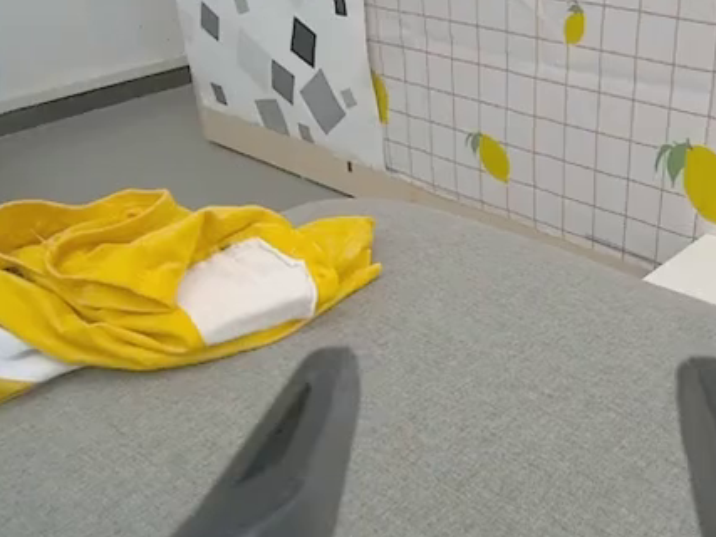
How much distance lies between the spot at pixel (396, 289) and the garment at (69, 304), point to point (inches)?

approximately 6.5 inches

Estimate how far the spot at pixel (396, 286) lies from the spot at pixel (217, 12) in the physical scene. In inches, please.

approximately 48.0 inches

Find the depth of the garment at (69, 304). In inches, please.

approximately 16.4 inches

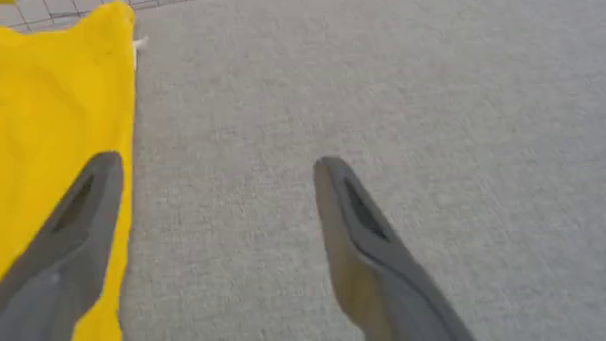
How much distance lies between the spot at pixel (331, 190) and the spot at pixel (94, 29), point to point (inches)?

approximately 11.4 inches

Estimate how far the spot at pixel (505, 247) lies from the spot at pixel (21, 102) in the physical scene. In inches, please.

approximately 10.3 inches

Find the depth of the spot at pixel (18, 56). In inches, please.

approximately 12.0 inches

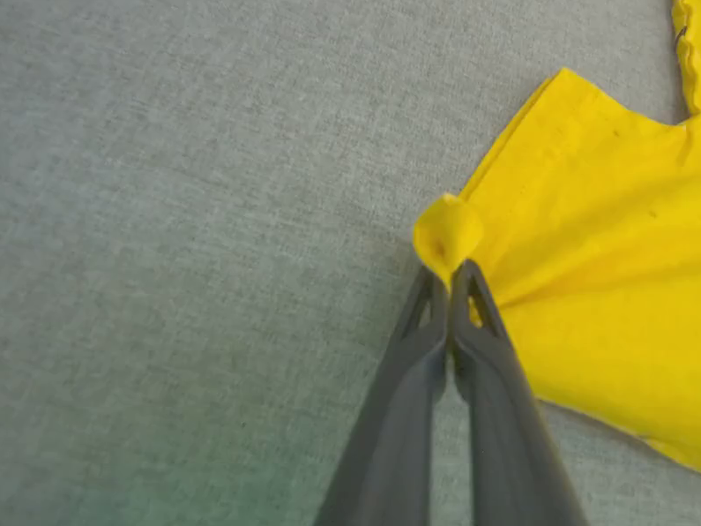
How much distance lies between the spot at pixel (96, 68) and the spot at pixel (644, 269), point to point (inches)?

approximately 7.0 inches

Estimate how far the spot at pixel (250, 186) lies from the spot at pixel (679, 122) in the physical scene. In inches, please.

approximately 7.1 inches

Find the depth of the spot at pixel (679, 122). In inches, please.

approximately 6.5 inches

